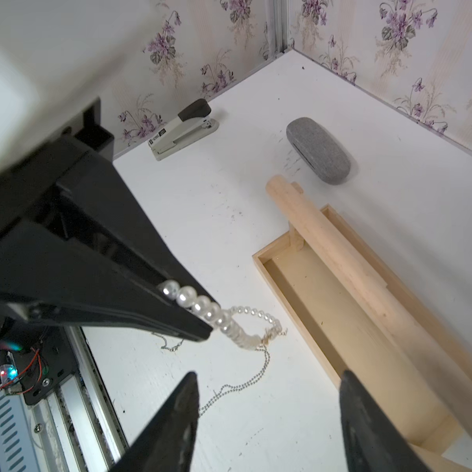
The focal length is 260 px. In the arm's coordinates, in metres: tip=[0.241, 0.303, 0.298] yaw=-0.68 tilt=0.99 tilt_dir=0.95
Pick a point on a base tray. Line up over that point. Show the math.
Base tray: pixel (314, 318)
Where the gripper would land: (284, 396)
Gap right in the picture ~ 0.046 m
Gap up in the picture ~ 0.094 m
Picture right, in the arm's axes = (cos(yaw), sin(yaw)) = (cos(-0.68), sin(-0.68)) = (0.778, -0.629)
Picture up, in the arm's axes = (-sin(yaw), cos(yaw)) = (0.629, 0.778)
Move = gap right * picture right + gap up * picture up = 0.046 * (0.778, -0.629) + 0.094 * (0.629, 0.778) = (0.095, 0.044) m
Goal = tip + move = (0.241, 0.303) + (0.095, 0.044) = (0.336, 0.347) m
Distance to move = sqrt(0.095**2 + 0.044**2) = 0.105 m
Lined up before the move (within 0.02 m)? 0.105 >= 0.02, so no
